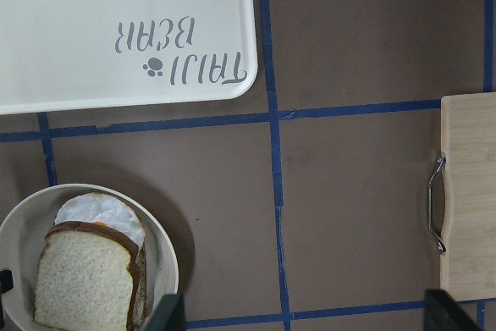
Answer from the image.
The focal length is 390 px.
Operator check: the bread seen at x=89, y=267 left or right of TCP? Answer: Left
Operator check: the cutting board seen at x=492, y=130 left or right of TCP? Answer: Right
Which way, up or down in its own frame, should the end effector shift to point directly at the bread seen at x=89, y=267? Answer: Down
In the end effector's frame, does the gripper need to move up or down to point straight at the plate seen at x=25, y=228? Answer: Down
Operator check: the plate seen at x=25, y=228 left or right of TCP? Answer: Left
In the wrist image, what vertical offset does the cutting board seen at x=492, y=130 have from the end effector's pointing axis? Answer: Up by 58 mm
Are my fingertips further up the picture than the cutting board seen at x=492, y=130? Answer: No
